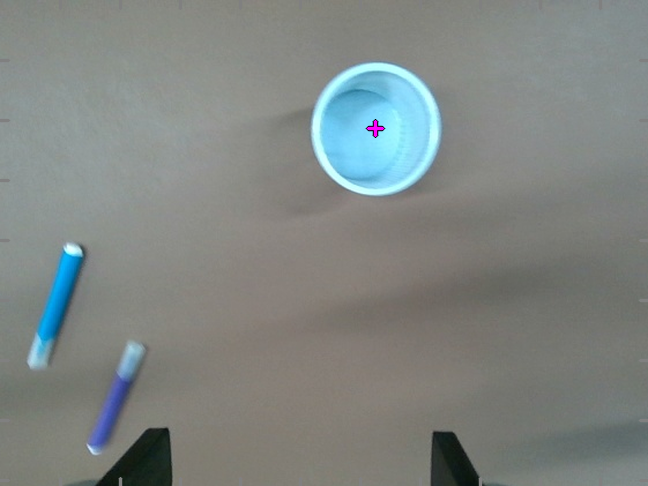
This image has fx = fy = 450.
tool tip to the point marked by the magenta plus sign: 0.31 metres
